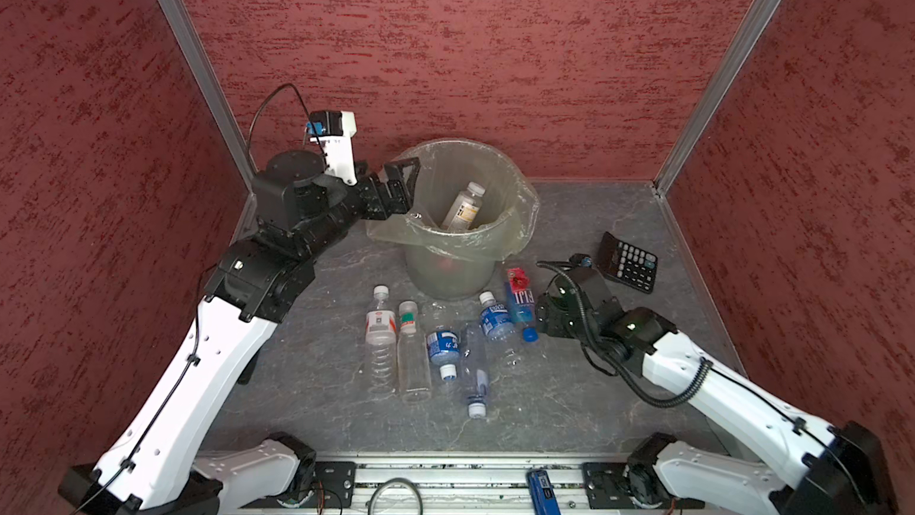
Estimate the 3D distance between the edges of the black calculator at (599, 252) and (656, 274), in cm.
14.3
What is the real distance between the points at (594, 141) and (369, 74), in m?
0.615
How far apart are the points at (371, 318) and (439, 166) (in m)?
0.360
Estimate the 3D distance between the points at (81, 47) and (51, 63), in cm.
6.7
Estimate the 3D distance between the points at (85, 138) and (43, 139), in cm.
7.6
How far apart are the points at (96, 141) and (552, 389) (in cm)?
94.0
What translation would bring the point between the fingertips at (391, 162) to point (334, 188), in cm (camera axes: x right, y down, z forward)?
-5.8, 4.5, -9.9
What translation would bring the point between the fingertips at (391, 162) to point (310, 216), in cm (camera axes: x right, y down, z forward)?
-6.6, 8.1, -17.4
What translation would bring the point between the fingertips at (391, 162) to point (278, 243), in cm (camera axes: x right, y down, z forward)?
-10.2, 10.9, -16.6
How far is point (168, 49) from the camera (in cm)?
89.9
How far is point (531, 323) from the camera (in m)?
0.938
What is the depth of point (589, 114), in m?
1.091
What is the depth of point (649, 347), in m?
0.544
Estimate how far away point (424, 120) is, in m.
1.099
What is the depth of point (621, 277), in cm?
101.0
